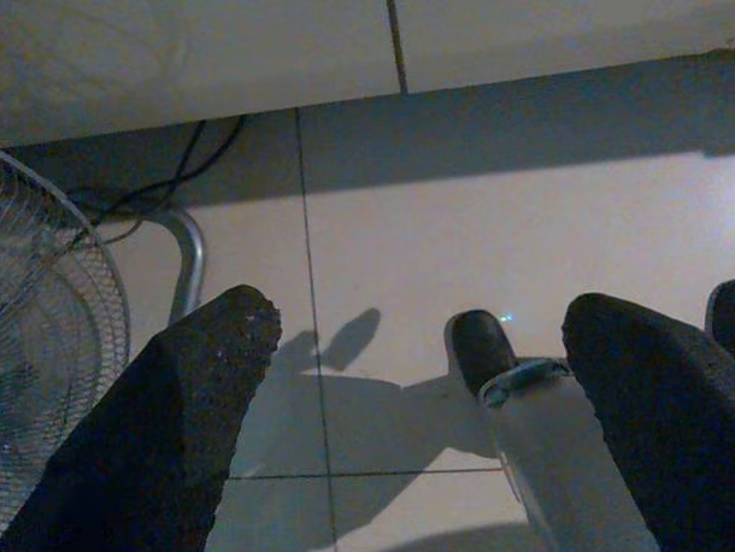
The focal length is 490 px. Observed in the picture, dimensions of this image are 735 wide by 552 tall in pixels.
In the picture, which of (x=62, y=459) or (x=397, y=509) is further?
(x=397, y=509)

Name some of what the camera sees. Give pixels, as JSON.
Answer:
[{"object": "fan", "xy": [46, 345]}]

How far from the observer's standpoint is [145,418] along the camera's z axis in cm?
6.3

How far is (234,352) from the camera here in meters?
0.08

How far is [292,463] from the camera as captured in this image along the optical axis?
641 millimetres

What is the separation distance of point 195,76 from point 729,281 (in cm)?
62.4

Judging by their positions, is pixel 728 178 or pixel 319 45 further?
pixel 728 178

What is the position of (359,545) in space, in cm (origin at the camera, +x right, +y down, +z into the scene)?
(-1.1, 34.6, 62.6)

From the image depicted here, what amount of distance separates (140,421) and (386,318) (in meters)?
0.57

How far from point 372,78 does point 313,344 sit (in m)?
0.34

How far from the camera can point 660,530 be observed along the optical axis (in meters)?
0.07

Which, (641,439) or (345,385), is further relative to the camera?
(345,385)

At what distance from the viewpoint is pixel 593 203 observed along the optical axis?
590 mm

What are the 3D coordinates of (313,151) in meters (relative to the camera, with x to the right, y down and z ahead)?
(-0.071, -0.161, 0.633)

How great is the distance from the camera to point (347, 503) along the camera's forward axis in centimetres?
62.6

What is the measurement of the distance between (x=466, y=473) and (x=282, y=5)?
54.0 centimetres

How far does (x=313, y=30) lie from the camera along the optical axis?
39.9cm

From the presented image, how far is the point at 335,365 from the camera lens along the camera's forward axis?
63.2 centimetres
